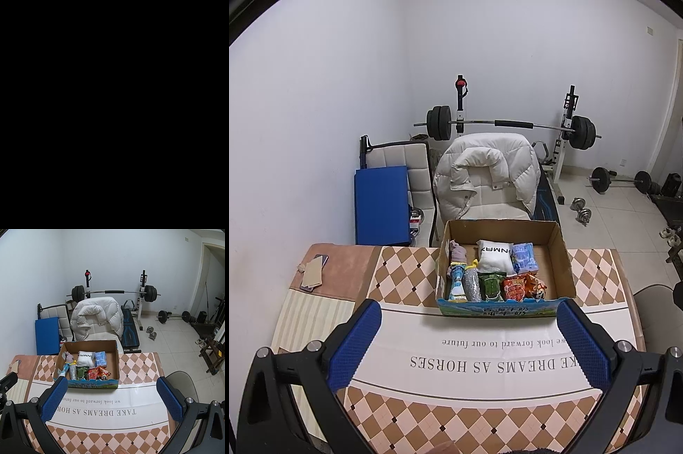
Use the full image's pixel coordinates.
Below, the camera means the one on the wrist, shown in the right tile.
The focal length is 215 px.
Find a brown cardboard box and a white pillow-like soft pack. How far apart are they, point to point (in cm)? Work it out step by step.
Brown cardboard box: at (562, 254), depth ~ 54.6 cm
White pillow-like soft pack: at (496, 255), depth ~ 58.2 cm
Offset in the image plane ~ 18.1 cm
Depth offset = 58.2 - 54.6 = 3.6 cm
Distance = sqrt(offset in the image plane**2 + depth offset**2) = sqrt(18.1**2 + 3.6**2) = 18.5 cm
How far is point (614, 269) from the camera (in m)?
0.60
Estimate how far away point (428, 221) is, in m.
1.19
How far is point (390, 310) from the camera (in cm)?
54.3
